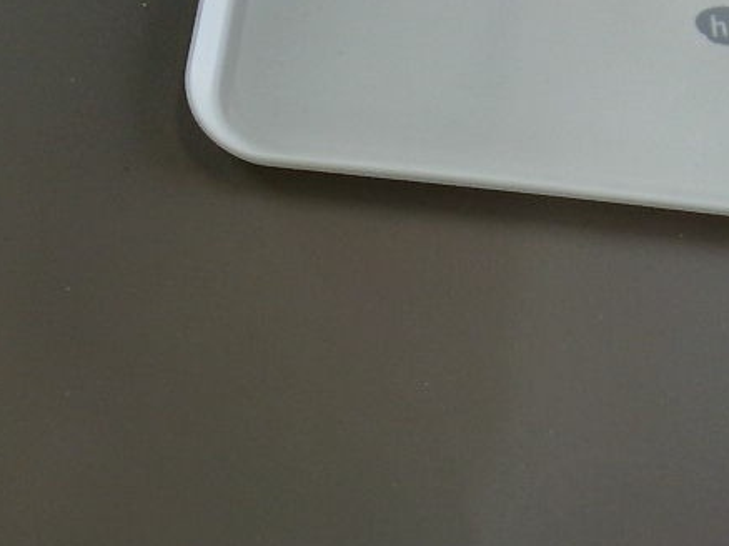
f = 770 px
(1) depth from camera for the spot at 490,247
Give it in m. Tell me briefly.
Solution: From the lens, the spot at 490,247 is about 0.282 meters away.
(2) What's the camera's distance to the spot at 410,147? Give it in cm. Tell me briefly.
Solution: From where the picture was taken, the spot at 410,147 is about 29.1 centimeters away.
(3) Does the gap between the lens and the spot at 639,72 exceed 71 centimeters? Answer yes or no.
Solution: No.
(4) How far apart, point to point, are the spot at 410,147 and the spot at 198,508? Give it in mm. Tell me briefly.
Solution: From the spot at 410,147 to the spot at 198,508 it is 152 millimeters.
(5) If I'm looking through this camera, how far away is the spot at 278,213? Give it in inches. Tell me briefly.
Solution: The camera is separated from the spot at 278,213 by 11.4 inches.
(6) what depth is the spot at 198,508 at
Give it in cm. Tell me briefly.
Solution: The distance between the lens and the spot at 198,508 is 26.6 centimeters.
